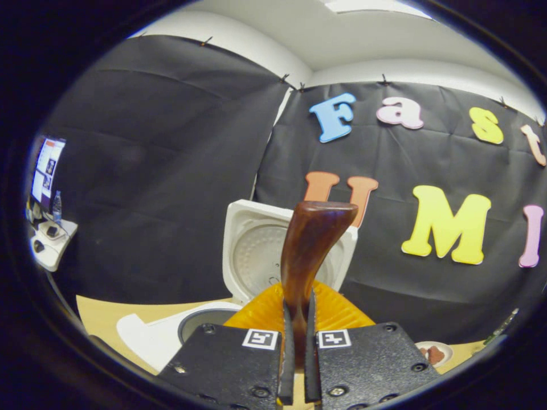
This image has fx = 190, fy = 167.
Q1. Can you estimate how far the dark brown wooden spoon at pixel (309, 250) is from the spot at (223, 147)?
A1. roughly 87.5 cm

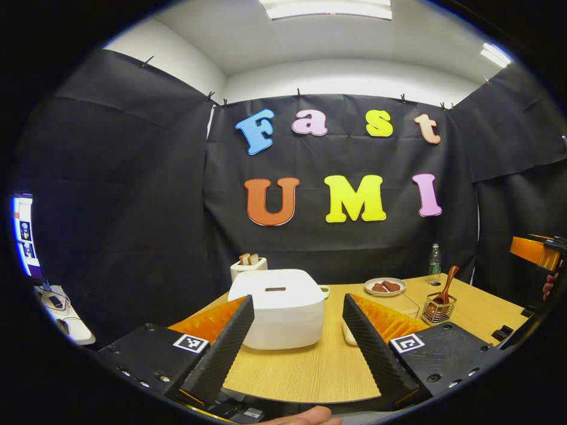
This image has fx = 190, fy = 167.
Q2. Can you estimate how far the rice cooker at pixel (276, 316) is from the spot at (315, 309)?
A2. roughly 8.4 cm

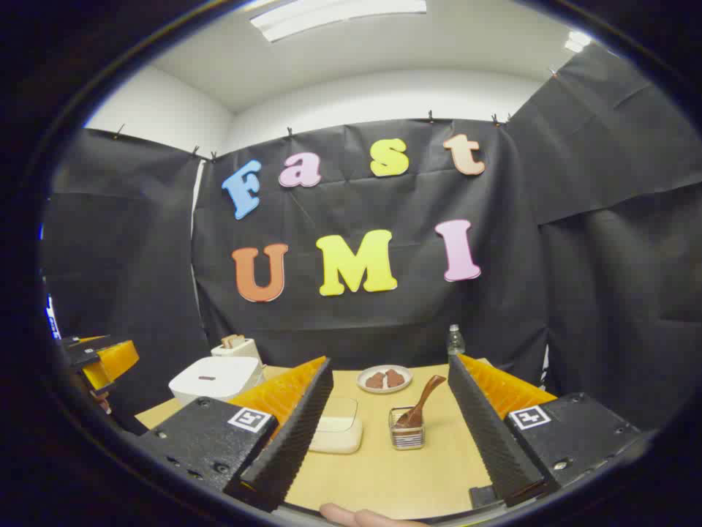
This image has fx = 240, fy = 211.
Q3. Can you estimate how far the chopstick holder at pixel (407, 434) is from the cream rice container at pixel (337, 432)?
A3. roughly 15.2 cm

